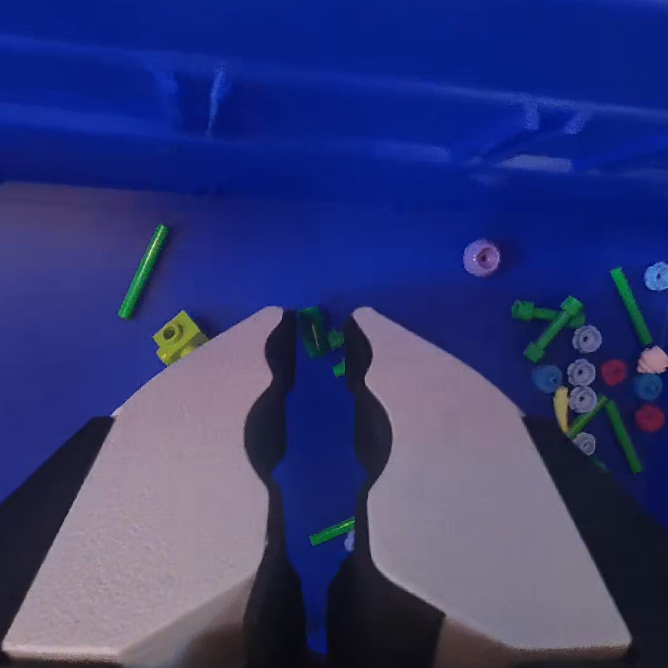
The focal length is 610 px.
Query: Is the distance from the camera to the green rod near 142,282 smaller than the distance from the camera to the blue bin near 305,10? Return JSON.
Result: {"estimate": false}
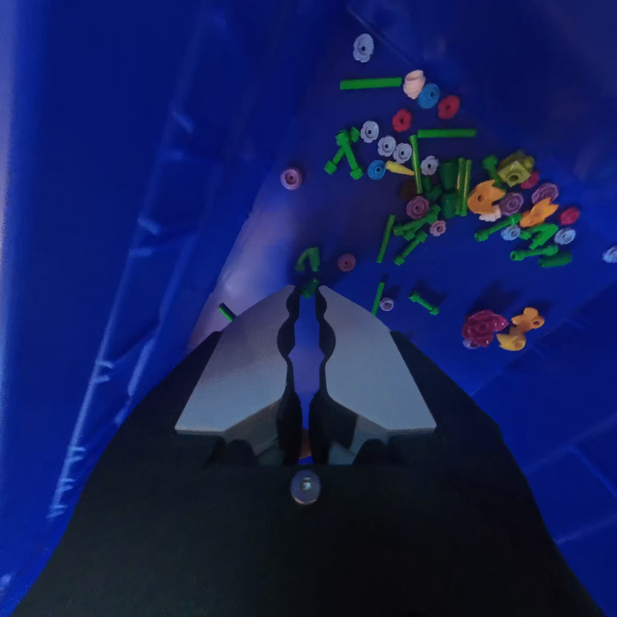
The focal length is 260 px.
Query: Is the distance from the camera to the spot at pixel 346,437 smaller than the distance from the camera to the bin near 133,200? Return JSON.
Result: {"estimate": false}
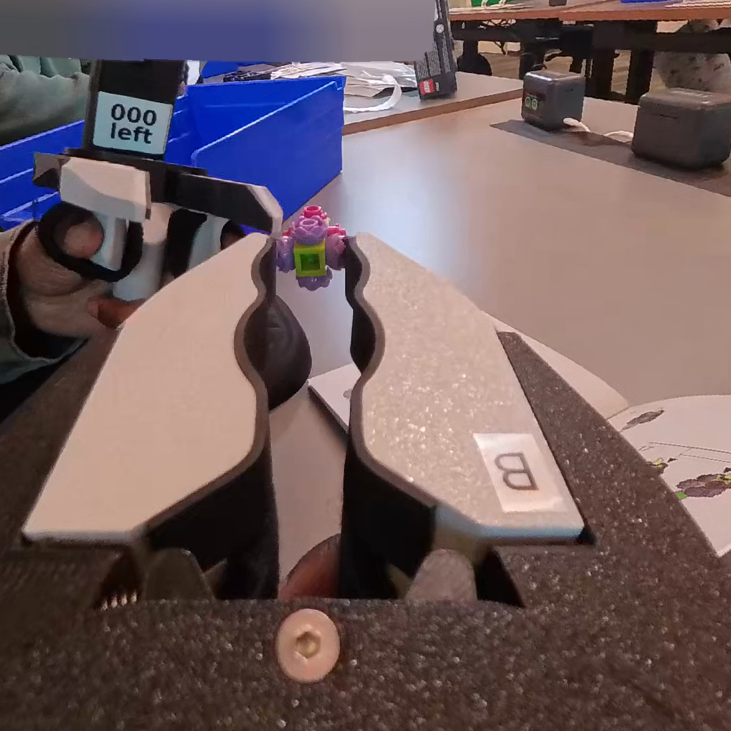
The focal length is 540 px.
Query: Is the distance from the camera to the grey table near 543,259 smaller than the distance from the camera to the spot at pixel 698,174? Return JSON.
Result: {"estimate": true}
